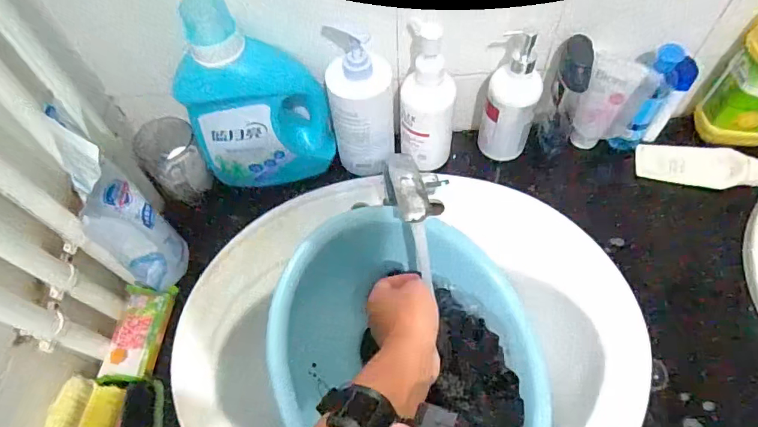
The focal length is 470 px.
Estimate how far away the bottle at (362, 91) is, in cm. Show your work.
Endpoints: (355, 32), (364, 176)
Physical size ≈ 18.4 cm
Size in pixels = √((364 − 355)² + (176 − 32)²) = 144 px
Distance = focal length × physical size ÷ size in pixels = 470 × 18.4 ÷ 144 = 60.1 cm
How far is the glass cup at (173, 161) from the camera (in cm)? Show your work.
Endpoints: (154, 118), (192, 206)
Physical size ≈ 12.6 cm
Size in pixels = √((192 − 154)² + (206 − 118)²) = 96 px
Distance = focal length × physical size ÷ size in pixels = 470 × 12.6 ÷ 96 = 61.7 cm
